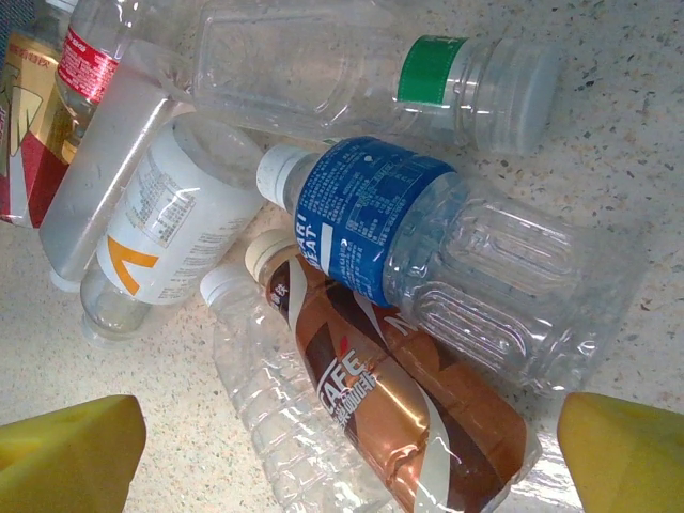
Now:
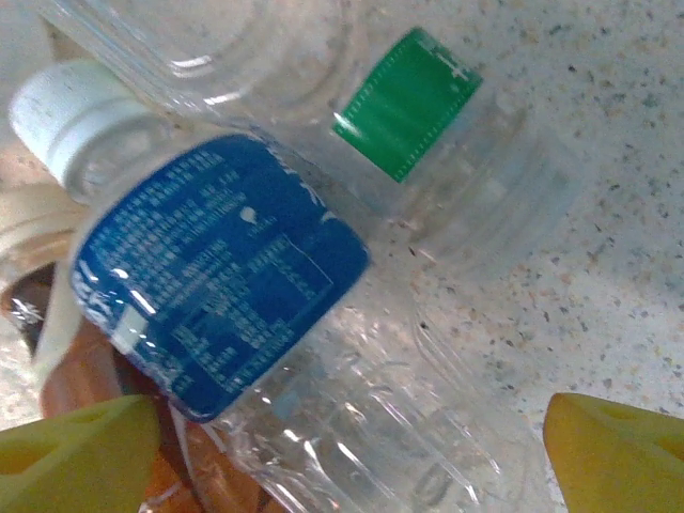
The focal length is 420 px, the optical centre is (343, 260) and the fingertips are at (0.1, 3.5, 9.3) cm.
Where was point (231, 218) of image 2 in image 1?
[359, 162]
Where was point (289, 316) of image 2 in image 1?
[401, 193]
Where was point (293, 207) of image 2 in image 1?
[392, 151]
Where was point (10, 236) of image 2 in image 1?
[263, 257]
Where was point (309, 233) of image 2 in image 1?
[404, 158]
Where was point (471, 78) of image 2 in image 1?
[460, 40]
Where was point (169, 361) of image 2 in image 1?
[349, 246]
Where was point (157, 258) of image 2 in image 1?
[329, 192]
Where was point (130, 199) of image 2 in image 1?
[312, 173]
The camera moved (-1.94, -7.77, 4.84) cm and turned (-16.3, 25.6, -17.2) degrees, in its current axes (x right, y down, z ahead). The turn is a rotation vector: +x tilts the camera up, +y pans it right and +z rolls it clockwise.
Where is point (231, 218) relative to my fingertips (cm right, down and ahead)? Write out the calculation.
Same point in image 1: (359, 162)
Lens distortion: small
Without the rotation = (359, 162) rotated by (16.3, -25.6, 17.2) degrees = (209, -11)
Disparity in y = -11 - 218 = -229 px
Pixels from centre = -11 - 260 = -271 px
Depth = (focal length * move down - pixels from centre * move ahead) / disparity = (420 * (-7.77) - (-271) * 4.84) / (-229) = (-3263.4 - (-1311.64)) / (-229) = -1951.76 / (-229) = 8.5 cm
Right of the camera = (x - centre x) * depth / focal length = (231 - 343) * 8.5 / 420 = -2.3 cm
Down from the camera = (y - centre y) * depth / focal length = (218 - 260) * 8.5 / 420 = -0.8 cm
Offset = (right, down, depth) - fingertips = (-2.3, -0.8, 8.5) - (0.1, 3.5, 9.3) = (-2.4, -4.3, -0.8) cm
Between the fingers? no
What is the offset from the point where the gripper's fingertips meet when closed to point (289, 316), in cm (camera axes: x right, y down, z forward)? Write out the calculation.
Same point in image 1: (401, 193)
Lens distortion: small
Without the rotation = (401, 193) rotated by (16.3, -25.6, 17.2) degrees = (247, 50)
Disparity in y = 50 - 316 = -266 px
Pixels from centre = 50 - 260 = -210 px
Depth = (focal length * move down - pixels from centre * move ahead) / disparity = (420 * (-7.77) - (-210) * 4.84) / (-266) = (-3263.4 - (-1016.4)) / (-266) = -2247 / (-266) = 8.4 cm
Right of the camera = (x - centre x) * depth / focal length = (289 - 343) * 8.4 / 420 = -1.1 cm
Down from the camera = (y - centre y) * depth / focal length = (316 - 260) * 8.4 / 420 = 1.1 cm
Offset = (right, down, depth) - fingertips = (-1.1, 1.1, 8.4) - (0.1, 3.5, 9.3) = (-1.2, -2.4, -0.9) cm
Between the fingers? no
